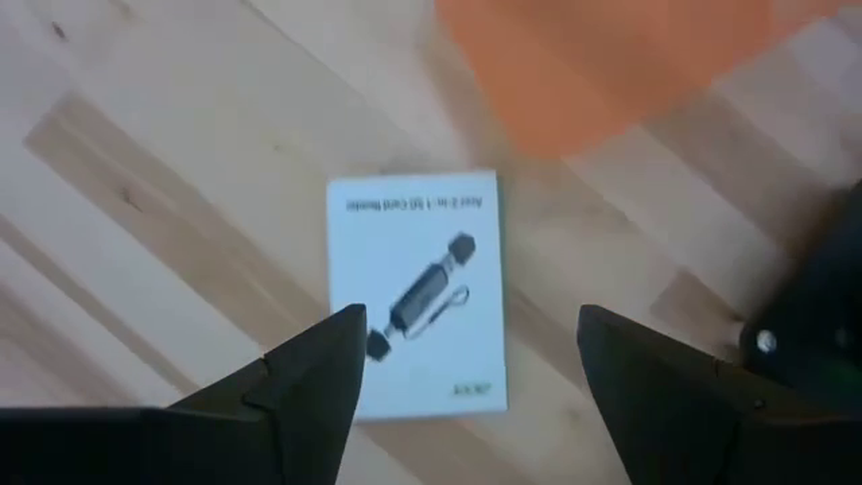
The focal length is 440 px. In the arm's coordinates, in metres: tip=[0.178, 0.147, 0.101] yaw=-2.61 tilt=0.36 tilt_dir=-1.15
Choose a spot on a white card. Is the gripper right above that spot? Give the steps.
White card: at (418, 290)
Where the gripper would land: (444, 282)
Gap right in the image ≈ -0.014 m
Gap up in the image ≈ -0.004 m
Image right, in the arm's axes = (cos(yaw), sin(yaw)) = (cos(-2.61), sin(-2.61)) = (-0.862, -0.507)
Image up, in the arm's axes = (-sin(yaw), cos(yaw)) = (0.507, -0.862)
Move = gap right × image right + gap up × image up = -0.014 × (-0.862, -0.507) + (-0.004) × (0.507, -0.862) = (0.010, 0.011) m
Goal = tip + move = (0.178, 0.147) + (0.010, 0.011) = (0.188, 0.158) m
Distance to move = √(0.010² + 0.011²) = 0.015 m
Lined up (within 0.02 m)? 0.015 < 0.02, so yes
